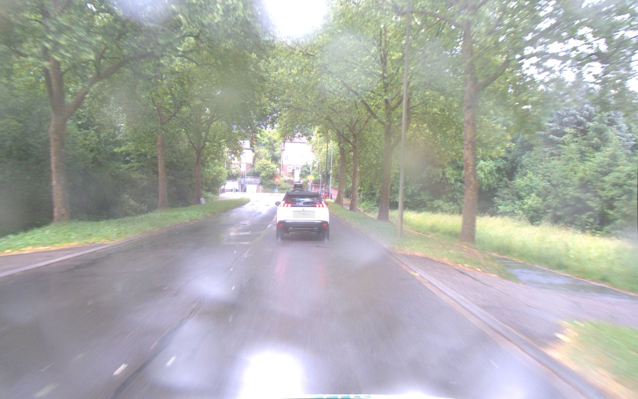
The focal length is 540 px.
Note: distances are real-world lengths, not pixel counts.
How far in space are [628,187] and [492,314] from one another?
30636 millimetres

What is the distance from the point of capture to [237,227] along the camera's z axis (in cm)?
1653

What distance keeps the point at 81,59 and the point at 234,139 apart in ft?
131

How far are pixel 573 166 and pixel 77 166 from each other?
3504cm

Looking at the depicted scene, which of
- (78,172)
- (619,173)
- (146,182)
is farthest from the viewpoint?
(146,182)

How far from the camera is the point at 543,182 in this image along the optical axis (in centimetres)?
4755

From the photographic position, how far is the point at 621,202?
31.2 m

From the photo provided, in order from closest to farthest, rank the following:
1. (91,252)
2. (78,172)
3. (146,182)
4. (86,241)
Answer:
(91,252)
(86,241)
(78,172)
(146,182)

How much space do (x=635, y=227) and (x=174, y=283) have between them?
29.1 meters

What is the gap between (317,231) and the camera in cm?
1700

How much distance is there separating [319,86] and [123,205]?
2124cm

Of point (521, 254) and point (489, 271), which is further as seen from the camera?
point (521, 254)

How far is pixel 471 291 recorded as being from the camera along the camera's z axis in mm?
8707

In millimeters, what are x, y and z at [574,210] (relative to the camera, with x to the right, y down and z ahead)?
(18722, 1055, 40173)

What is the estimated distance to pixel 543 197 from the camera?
46306 mm

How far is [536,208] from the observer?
45.8m

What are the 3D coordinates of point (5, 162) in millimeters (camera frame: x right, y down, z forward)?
(-15420, -1539, 25988)

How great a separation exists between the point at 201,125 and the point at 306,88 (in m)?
22.2

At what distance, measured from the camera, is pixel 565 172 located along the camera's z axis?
4195 centimetres

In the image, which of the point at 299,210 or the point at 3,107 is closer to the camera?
the point at 299,210

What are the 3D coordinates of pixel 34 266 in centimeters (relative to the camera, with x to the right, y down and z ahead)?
(-564, 130, 1045)

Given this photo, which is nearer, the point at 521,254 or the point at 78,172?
the point at 521,254

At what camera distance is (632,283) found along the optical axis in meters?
17.2
